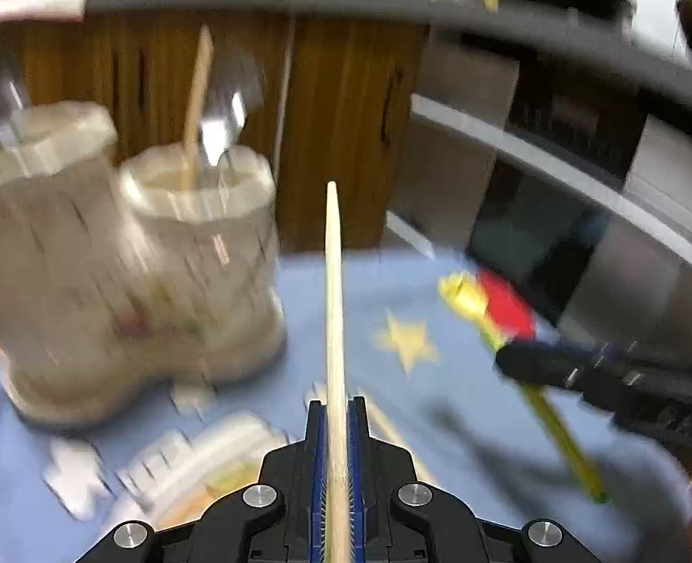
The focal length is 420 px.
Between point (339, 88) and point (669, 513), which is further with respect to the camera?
point (339, 88)

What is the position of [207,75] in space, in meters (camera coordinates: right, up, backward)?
(-0.084, 0.128, -0.228)

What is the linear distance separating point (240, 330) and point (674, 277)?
1.513ft

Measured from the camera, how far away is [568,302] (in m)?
0.510

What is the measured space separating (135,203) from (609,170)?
0.491m

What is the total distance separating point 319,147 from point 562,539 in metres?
0.954

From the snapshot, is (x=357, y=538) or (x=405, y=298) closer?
(x=357, y=538)

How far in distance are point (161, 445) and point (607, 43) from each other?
21.77 inches

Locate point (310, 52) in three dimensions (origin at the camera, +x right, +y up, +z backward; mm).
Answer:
(-80, 541, -884)

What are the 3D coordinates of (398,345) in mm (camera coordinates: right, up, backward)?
(38, -46, -299)

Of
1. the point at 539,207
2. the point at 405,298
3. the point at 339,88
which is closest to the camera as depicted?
the point at 405,298

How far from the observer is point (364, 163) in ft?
2.677

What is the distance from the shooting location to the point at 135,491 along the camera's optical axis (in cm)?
17.0

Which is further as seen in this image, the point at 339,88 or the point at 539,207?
the point at 339,88

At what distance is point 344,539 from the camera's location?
8.6 centimetres

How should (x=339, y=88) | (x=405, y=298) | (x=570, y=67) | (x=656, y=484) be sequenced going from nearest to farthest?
1. (x=656, y=484)
2. (x=405, y=298)
3. (x=570, y=67)
4. (x=339, y=88)

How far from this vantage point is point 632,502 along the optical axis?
198 millimetres

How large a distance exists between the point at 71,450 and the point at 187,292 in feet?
0.365

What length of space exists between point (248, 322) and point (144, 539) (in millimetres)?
170

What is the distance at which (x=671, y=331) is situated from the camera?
0.387 m

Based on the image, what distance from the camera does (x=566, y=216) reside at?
48.9 centimetres

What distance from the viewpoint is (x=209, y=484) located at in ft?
0.610

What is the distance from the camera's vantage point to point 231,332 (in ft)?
0.728
